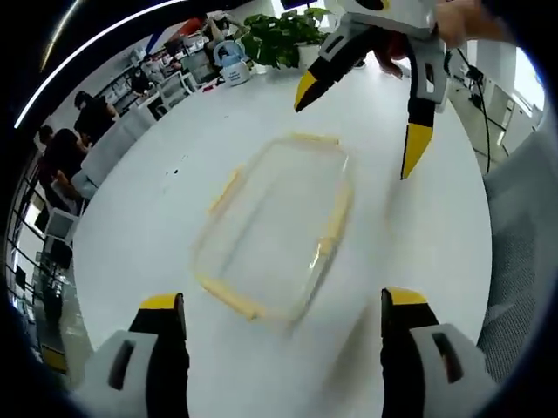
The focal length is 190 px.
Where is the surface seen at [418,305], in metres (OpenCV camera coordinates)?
(0.074, 0.052, 0.069)

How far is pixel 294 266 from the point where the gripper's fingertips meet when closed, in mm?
69

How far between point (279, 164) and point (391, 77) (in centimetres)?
57.3

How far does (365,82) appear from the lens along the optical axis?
0.421 m

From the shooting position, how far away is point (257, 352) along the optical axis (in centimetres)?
14.5

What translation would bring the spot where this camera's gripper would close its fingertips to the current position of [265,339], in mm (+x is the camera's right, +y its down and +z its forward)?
(-15, 82, 28)

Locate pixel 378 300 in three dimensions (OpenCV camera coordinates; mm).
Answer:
(96, 92, 149)

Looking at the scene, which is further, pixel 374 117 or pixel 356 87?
pixel 356 87

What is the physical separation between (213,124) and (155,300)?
465mm

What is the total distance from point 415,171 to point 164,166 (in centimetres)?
52.4

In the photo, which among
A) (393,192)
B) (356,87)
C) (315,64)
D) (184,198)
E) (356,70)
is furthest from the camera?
(356,70)

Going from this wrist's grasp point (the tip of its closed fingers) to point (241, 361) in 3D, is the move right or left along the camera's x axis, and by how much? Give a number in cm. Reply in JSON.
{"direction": "left", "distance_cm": 4.1}

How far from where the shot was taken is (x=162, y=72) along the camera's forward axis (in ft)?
6.112

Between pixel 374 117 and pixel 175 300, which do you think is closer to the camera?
pixel 175 300

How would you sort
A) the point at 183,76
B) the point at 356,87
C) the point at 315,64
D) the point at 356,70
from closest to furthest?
the point at 315,64, the point at 356,87, the point at 356,70, the point at 183,76

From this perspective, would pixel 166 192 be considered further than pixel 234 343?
Yes

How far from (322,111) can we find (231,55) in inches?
20.36

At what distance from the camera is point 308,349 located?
5.47 inches

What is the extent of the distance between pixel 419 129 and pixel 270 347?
0.778ft

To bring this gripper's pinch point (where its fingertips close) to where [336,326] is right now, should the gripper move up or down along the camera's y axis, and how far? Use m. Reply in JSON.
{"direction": "down", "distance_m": 0.064}

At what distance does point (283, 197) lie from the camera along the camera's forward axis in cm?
24.5

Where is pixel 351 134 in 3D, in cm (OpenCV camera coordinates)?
(12.1, -13.0, 28.9)

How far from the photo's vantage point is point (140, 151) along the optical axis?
0.528 meters

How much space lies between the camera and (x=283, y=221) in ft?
0.738

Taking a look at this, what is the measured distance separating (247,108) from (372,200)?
0.404m

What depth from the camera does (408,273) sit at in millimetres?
154

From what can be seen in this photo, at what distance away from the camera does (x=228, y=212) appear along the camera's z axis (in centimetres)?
25.3
